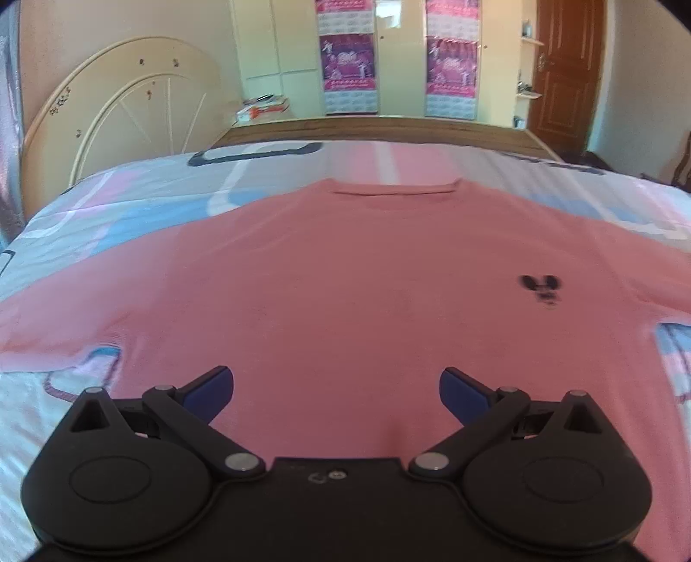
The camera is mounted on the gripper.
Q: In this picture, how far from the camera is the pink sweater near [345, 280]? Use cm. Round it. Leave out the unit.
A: 27
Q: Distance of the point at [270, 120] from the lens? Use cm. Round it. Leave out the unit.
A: 191
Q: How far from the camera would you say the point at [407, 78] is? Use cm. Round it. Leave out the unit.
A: 188
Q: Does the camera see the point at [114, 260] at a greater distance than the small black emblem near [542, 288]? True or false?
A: True
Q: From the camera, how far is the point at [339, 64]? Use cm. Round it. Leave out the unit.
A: 184
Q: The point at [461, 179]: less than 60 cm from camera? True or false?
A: True
